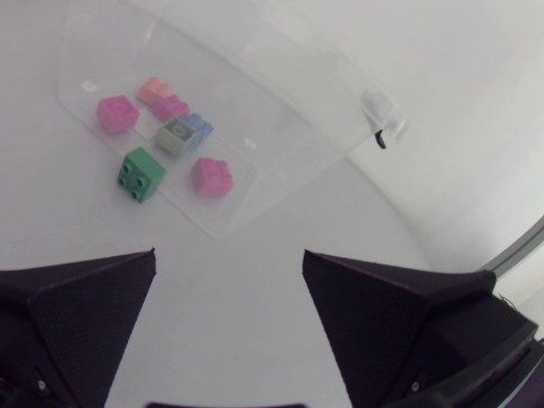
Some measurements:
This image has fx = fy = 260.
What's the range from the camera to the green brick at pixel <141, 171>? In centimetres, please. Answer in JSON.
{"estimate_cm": 18.1}
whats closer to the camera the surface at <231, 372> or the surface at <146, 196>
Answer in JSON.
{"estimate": "surface at <231, 372>"}
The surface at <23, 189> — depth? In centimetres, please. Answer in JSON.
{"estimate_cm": 12.4}
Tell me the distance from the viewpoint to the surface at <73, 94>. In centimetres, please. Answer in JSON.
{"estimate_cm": 17.4}
